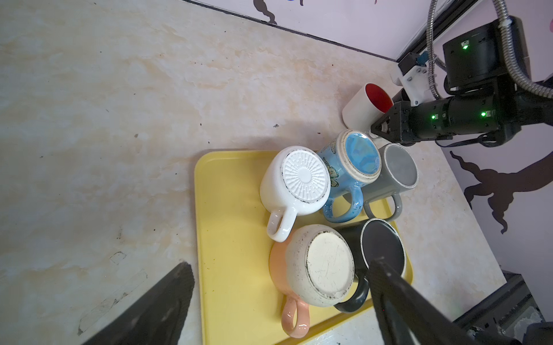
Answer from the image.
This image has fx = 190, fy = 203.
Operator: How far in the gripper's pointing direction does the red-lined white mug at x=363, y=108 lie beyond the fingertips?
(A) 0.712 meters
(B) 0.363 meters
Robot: (B)
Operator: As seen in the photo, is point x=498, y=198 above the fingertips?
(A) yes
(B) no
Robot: (A)
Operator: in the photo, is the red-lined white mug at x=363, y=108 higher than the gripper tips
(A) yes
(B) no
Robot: (A)
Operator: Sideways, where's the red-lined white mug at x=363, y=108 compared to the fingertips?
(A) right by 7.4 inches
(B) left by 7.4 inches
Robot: (A)
